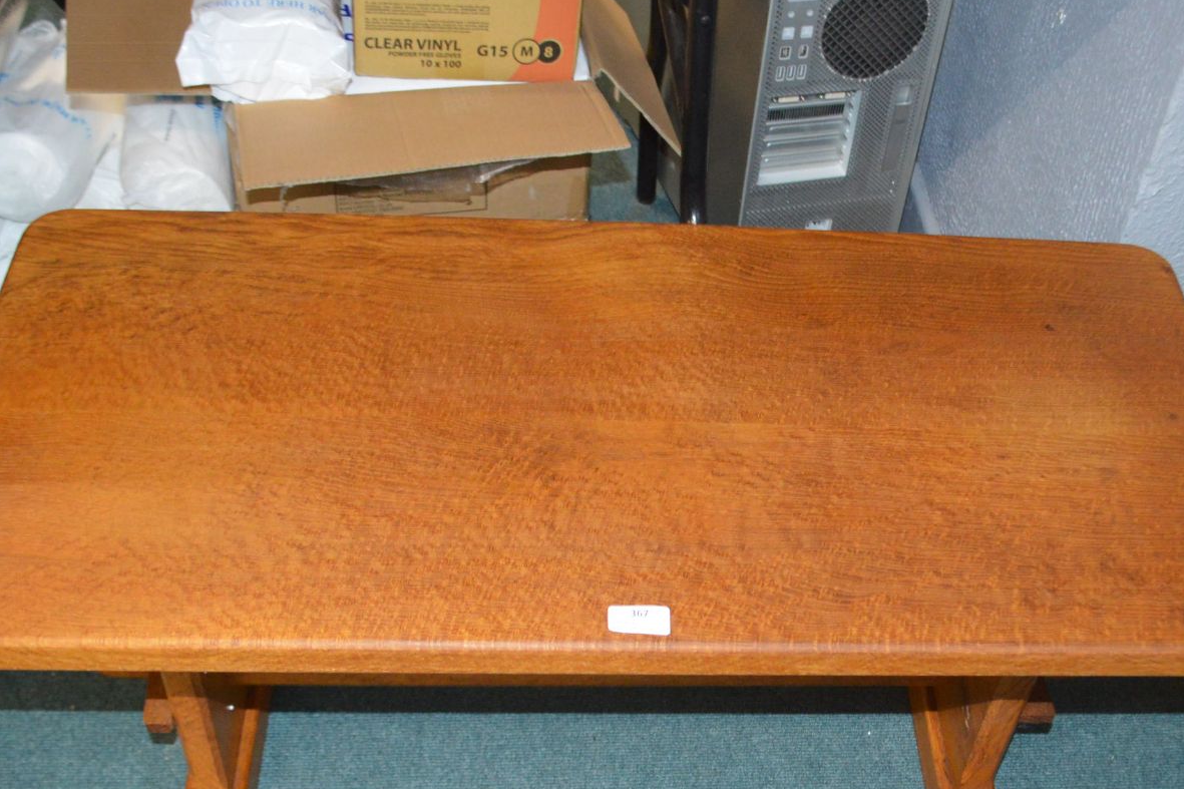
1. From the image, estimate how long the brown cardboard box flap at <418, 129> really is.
0.36 m
